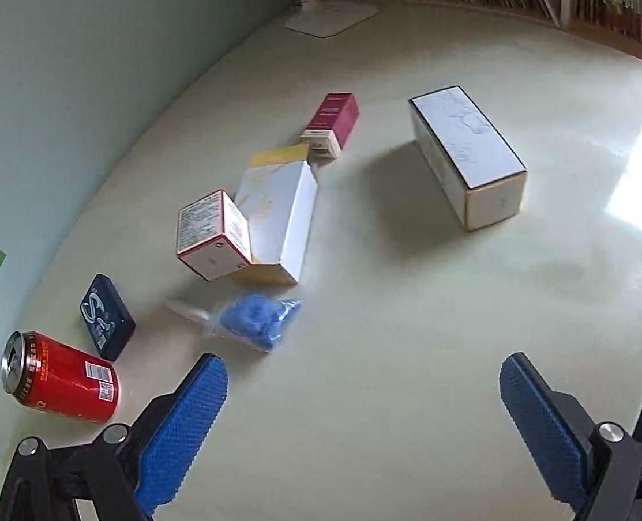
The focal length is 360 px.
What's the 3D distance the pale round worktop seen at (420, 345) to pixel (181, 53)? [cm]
57.4 cm
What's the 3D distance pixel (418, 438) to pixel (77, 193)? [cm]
56.0 cm
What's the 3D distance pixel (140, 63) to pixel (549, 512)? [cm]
70.1 cm
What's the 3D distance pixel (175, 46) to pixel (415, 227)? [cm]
50.7 cm
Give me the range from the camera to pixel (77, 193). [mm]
458 mm
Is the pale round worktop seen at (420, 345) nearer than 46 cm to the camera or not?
yep
